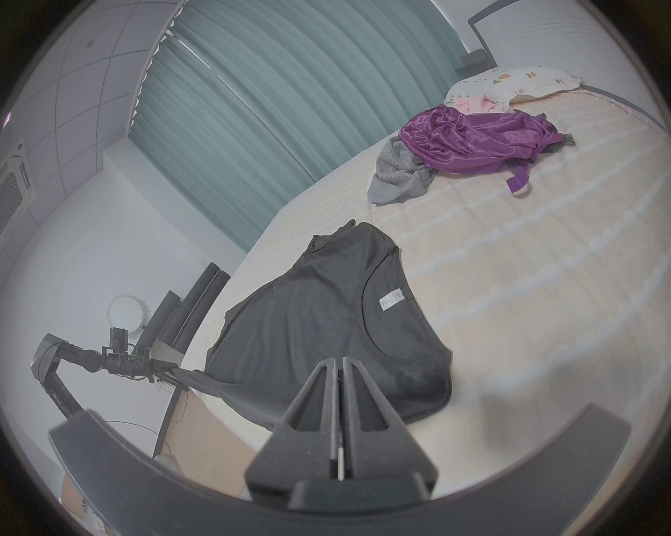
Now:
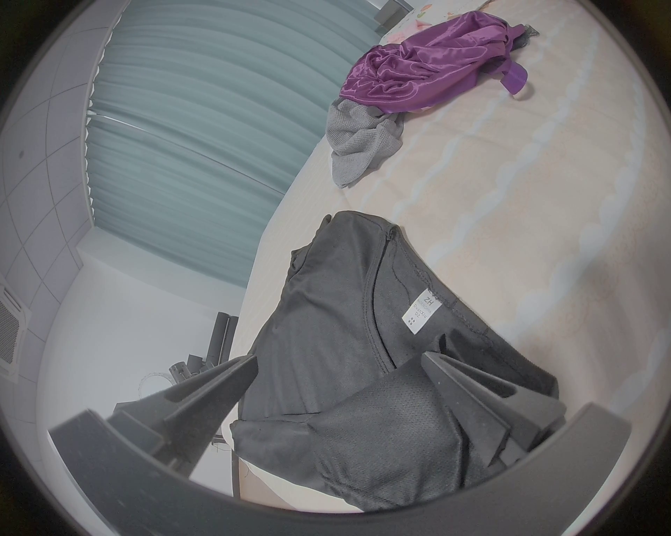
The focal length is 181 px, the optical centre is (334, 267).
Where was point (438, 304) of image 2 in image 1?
[402, 297]
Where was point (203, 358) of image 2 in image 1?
[181, 298]
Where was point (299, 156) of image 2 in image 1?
[342, 153]
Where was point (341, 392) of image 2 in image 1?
[323, 338]
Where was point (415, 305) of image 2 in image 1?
[389, 295]
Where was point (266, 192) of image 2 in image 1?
[299, 172]
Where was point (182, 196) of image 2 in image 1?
[222, 145]
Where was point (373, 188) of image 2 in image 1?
[393, 215]
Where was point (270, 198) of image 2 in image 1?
[301, 178]
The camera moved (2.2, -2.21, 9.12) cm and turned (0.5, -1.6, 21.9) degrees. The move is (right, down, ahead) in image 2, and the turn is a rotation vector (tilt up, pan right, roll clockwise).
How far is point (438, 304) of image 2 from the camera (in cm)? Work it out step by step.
In image 1: (402, 297)
Lens distortion: too large to triangulate
Depth ≈ 11.8 cm
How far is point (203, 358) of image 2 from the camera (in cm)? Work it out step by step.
In image 1: (181, 298)
Lens distortion: too large to triangulate
Depth ≈ 174.0 cm
